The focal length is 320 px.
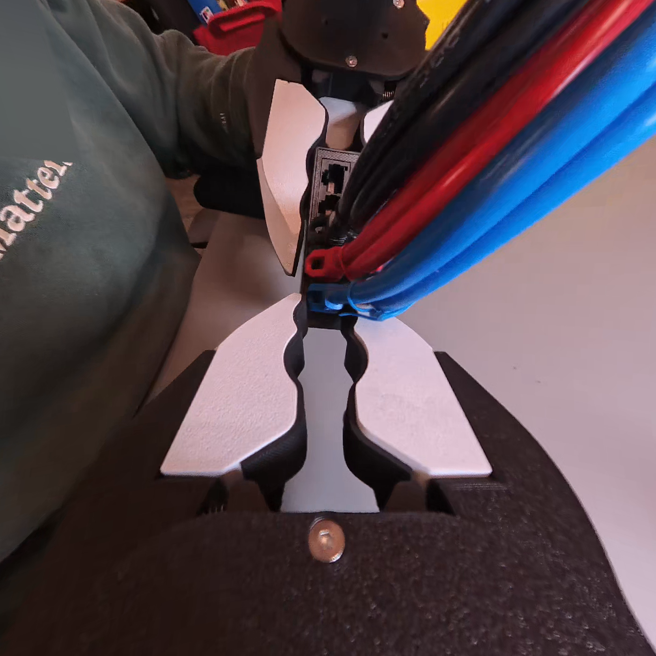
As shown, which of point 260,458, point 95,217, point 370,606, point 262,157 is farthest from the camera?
point 95,217

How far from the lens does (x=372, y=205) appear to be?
0.289 feet

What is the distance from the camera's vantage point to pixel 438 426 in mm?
73

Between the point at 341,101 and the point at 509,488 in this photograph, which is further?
the point at 341,101

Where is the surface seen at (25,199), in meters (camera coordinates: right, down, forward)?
(-0.161, -0.069, 0.166)

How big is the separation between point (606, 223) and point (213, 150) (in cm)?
36.5

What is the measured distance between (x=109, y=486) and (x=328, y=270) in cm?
8.4

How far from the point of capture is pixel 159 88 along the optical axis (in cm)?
29.7

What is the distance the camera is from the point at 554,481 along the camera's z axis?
0.063 metres

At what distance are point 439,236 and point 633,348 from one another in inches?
8.43

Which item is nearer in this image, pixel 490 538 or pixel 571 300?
pixel 490 538

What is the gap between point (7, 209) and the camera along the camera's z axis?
15.9 cm

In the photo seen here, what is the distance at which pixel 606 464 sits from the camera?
0.167m

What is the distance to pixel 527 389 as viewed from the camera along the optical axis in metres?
0.193

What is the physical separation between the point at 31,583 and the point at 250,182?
0.345m

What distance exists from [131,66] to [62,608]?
371mm

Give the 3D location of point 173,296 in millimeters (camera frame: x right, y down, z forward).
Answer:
(-131, -28, 268)

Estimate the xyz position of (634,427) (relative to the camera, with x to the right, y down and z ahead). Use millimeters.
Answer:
(165, 53, 173)

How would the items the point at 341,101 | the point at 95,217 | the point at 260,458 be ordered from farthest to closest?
the point at 95,217
the point at 341,101
the point at 260,458

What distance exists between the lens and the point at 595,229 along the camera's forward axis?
0.820 feet

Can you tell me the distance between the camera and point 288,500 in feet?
0.599

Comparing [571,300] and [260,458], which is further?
[571,300]

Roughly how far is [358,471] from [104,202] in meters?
0.235
